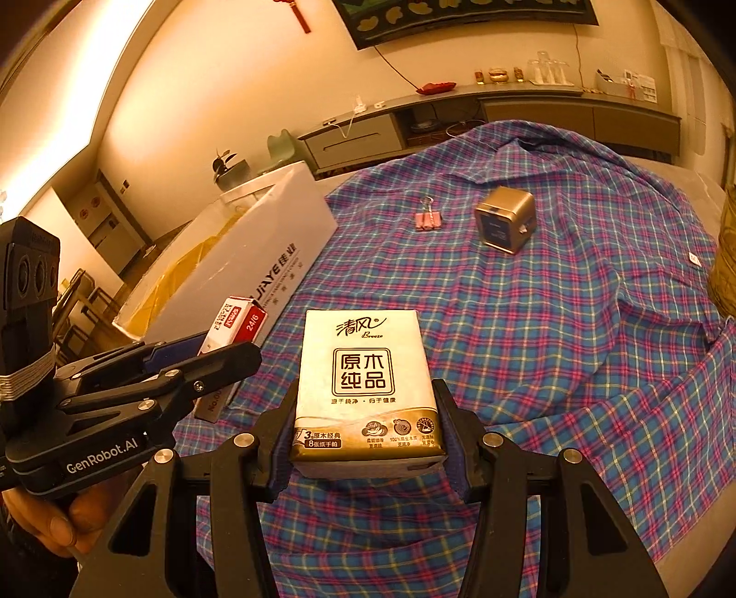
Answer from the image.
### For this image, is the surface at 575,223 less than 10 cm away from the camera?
no

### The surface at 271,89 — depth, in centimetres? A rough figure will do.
152 cm

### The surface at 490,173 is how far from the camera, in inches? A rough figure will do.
13 in

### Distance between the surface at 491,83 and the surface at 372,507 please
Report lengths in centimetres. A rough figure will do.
184 cm

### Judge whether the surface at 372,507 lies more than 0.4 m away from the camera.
no

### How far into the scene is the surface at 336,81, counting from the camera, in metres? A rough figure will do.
1.40 m

